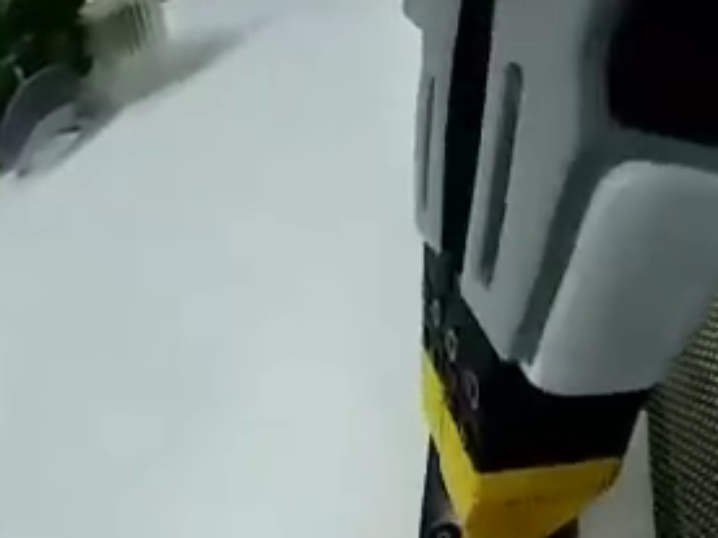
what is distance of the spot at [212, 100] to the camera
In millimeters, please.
Its depth is about 448 millimeters.

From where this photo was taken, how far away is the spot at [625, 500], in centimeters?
12.6 centimeters.

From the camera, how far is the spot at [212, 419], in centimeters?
Close to 18.2 centimeters.

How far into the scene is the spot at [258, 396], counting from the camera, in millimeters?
Somewhere near 185 millimeters.

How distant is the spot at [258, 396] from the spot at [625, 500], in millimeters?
Roughly 124 millimeters.

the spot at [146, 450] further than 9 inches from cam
No

